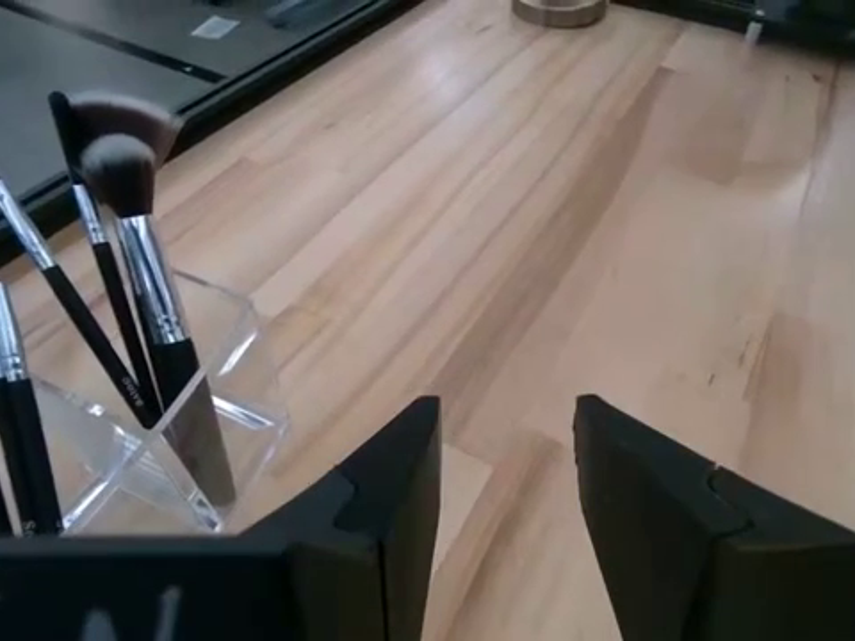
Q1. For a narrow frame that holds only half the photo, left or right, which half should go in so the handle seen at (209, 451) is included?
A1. left

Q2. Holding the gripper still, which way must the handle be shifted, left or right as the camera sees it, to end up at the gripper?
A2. right

